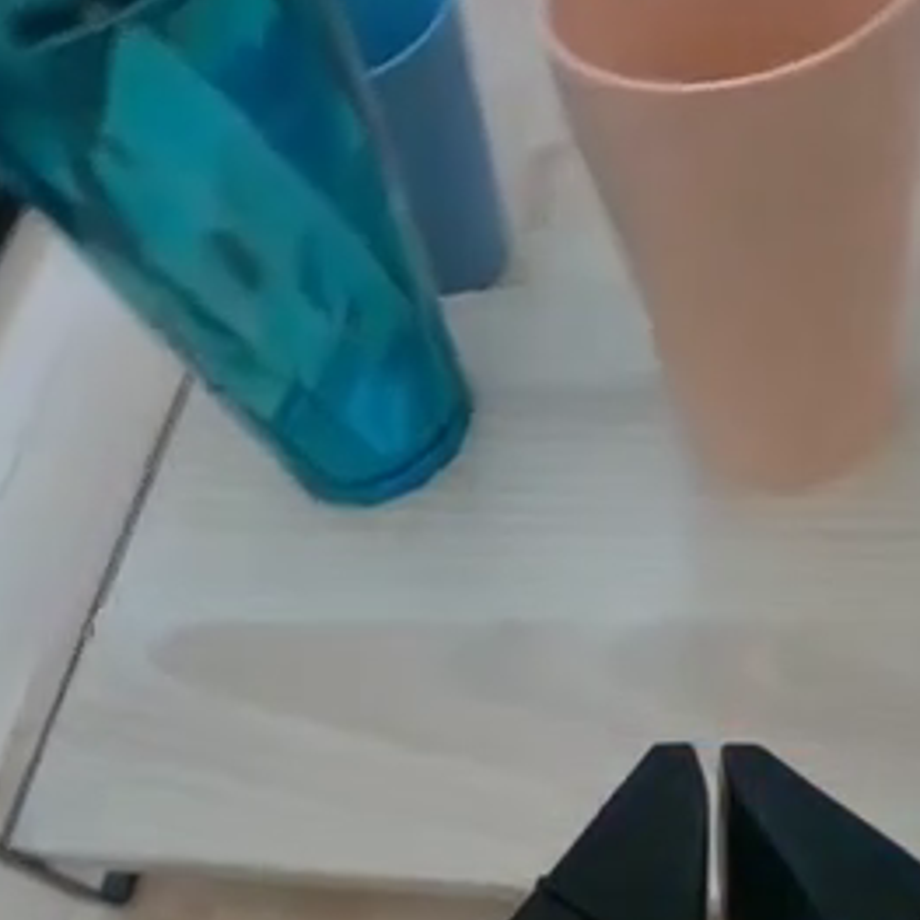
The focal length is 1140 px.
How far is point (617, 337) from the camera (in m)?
0.349
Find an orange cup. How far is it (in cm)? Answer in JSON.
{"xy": [725, 215], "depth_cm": 21.9}
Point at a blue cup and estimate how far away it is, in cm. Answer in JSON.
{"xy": [414, 106], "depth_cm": 36.1}
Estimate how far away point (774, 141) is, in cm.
20.3
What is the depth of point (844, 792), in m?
0.260
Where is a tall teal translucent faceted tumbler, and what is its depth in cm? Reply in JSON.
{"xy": [152, 92], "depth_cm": 21.2}
